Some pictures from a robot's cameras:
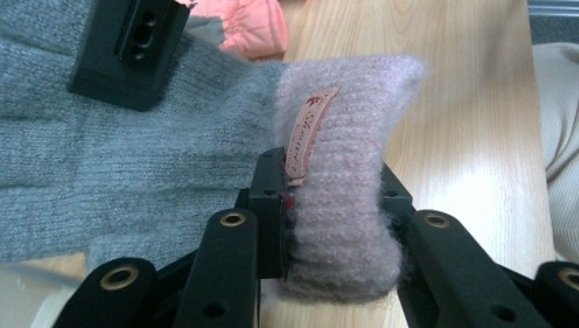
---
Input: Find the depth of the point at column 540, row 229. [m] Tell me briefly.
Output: 0.226 m or so.
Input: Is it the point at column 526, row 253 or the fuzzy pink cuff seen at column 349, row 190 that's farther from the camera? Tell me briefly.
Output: The point at column 526, row 253 is the farther one.
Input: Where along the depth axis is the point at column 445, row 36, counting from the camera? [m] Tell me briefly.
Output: Looks like 0.316 m.
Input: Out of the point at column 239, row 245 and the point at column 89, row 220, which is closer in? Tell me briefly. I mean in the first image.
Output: Looks like the point at column 239, row 245.
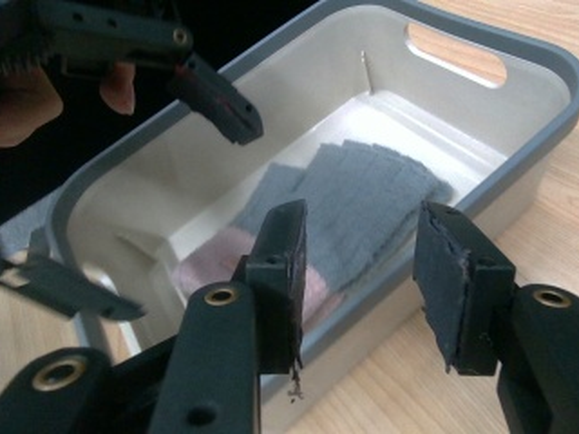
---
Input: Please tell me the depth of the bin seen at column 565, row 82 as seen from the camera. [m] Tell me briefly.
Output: Around 0.184 m.
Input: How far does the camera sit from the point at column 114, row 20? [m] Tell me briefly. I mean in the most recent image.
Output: Maybe 0.145 m.
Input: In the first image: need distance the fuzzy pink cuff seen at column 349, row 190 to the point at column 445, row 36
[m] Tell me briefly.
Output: I get 0.316 m.
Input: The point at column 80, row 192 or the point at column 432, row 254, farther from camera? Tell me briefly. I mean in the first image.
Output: The point at column 80, row 192.
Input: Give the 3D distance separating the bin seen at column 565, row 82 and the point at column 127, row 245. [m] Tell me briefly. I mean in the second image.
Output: Straight line: 0.288 m.
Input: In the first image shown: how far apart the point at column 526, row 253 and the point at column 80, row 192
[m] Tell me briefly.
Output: My estimate is 0.282 m.
